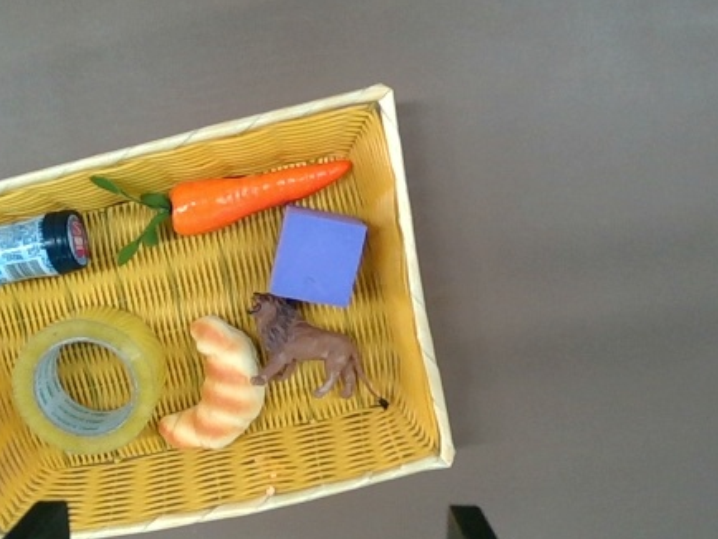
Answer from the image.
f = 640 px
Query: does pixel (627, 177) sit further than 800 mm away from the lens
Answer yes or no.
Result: No.
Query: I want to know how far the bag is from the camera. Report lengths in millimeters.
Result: This photo doesn't show any bag.
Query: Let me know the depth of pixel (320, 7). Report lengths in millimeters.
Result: 497 mm.
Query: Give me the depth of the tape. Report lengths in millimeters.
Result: 532 mm.
